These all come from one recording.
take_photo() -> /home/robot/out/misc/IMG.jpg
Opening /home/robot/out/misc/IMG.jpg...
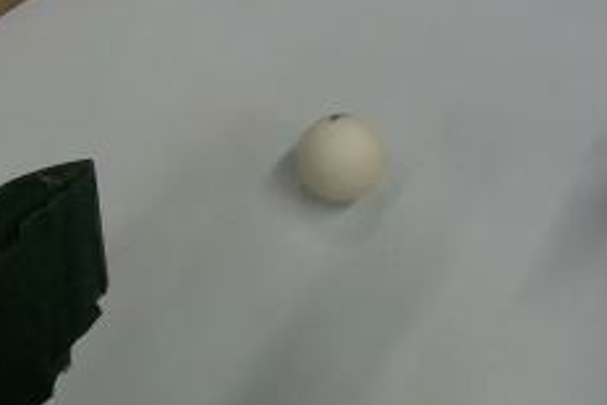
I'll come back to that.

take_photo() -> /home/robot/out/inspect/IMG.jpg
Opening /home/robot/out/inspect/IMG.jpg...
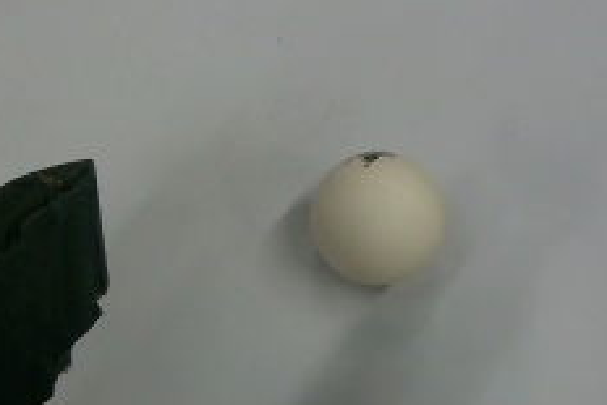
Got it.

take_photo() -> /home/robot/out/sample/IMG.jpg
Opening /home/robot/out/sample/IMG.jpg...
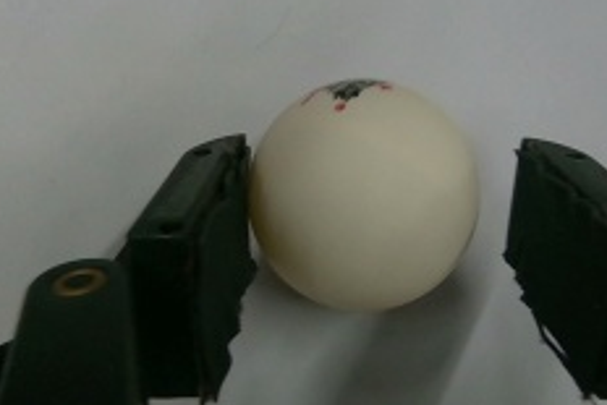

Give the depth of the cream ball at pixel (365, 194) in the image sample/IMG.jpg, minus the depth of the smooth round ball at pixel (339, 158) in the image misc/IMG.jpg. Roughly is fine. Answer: -163 mm
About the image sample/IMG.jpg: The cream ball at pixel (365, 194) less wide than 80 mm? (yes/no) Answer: yes
